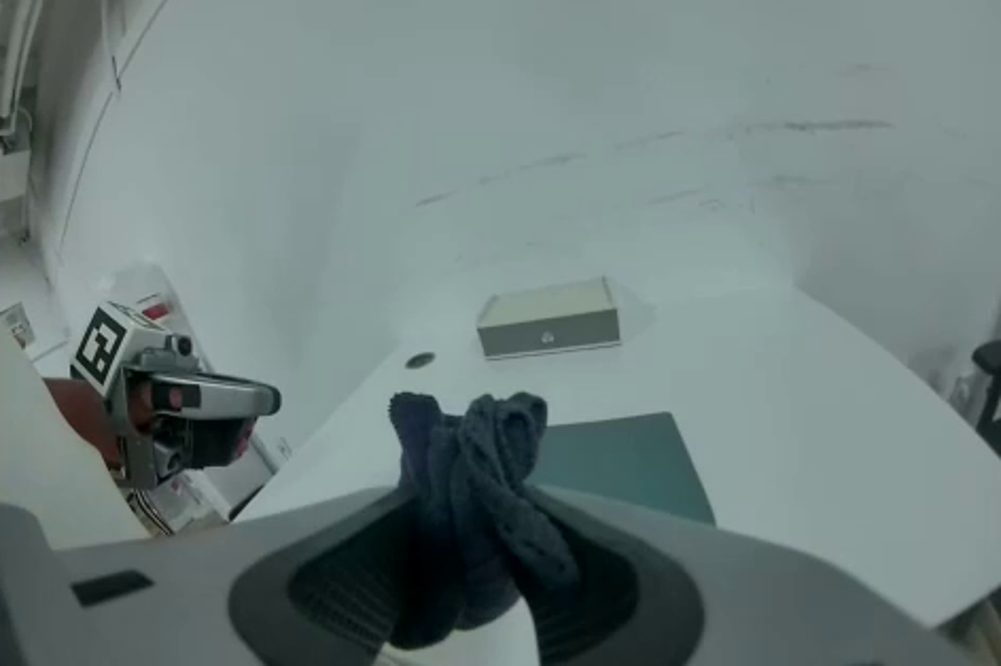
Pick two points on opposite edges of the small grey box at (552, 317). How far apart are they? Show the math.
Actual size ≈ 22.3 cm
Endpoints: (477, 326), (616, 310)
Size in pixels = √((616 − 477)² + (326 − 310)²) = 140 px
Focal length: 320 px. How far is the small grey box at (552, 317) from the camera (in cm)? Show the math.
Depth = focal length × actual size / size in pixels = 320 × 22.3 / 140 = 51.0 cm
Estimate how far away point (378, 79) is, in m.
0.512
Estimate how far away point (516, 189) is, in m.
0.542
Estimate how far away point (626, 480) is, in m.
0.251
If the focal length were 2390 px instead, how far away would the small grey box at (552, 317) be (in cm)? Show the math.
Depth = focal length × actual size / size in pixels = 2390 × 22.3 / 140 = 380.7 cm
